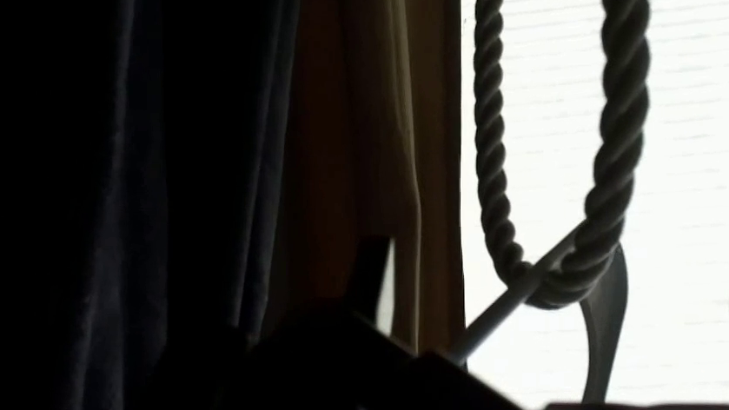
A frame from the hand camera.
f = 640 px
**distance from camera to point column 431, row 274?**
It's roughly 75.7cm from the lens.

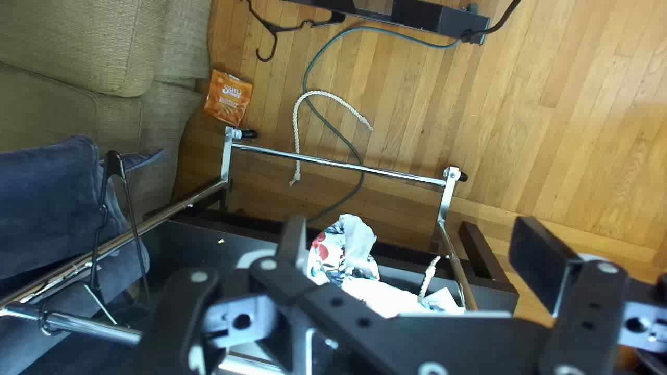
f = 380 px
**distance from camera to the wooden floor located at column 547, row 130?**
It's roughly 119.1cm from the lens.

